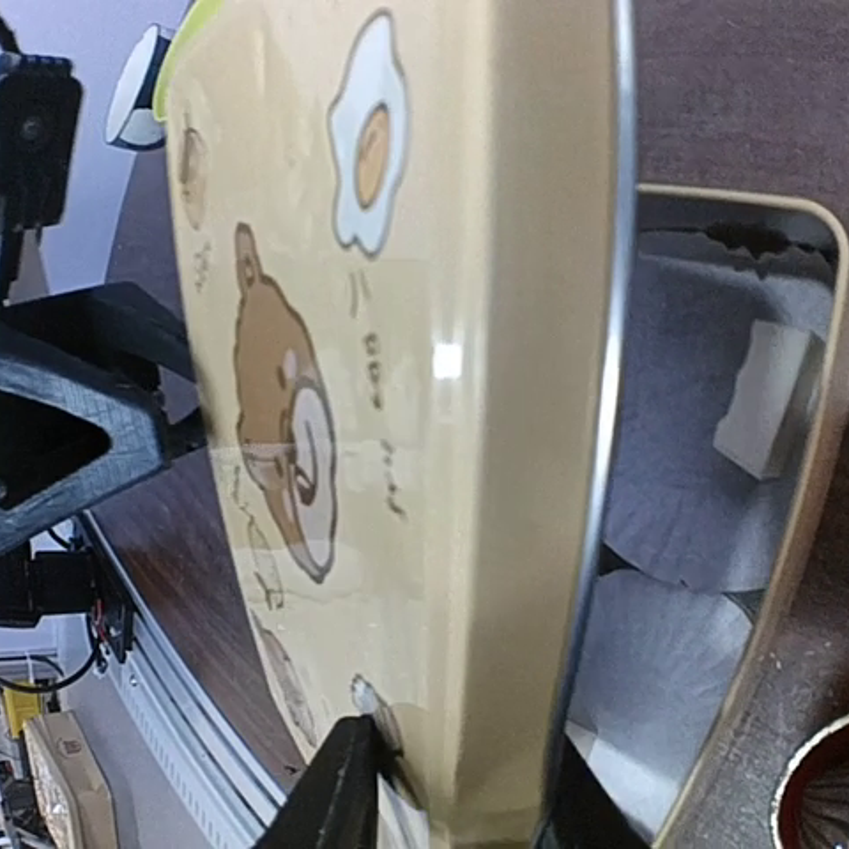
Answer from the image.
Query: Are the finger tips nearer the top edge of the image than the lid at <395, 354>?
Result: no
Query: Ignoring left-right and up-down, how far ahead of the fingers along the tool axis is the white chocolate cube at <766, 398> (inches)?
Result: 2.1
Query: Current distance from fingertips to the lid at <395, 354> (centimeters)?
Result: 6.9
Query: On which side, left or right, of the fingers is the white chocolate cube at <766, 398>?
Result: right
